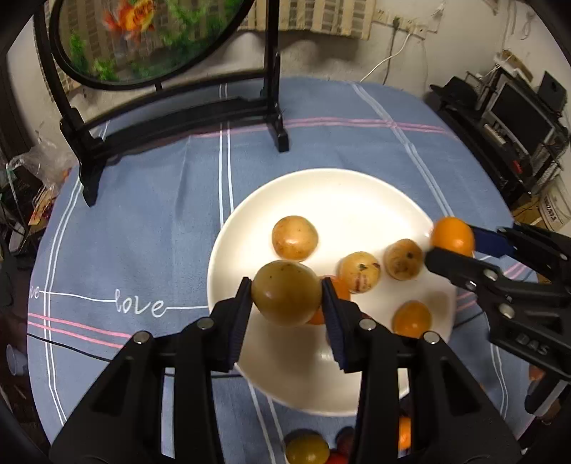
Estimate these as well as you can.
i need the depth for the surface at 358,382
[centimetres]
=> about 15.6 cm
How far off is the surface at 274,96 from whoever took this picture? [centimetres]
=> about 29.7 cm
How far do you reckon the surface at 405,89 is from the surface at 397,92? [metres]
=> about 0.702 m
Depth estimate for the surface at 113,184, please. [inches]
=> about 10.7 in
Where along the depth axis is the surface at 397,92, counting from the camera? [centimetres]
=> about 44.7 cm
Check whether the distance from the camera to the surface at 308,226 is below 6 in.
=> nope
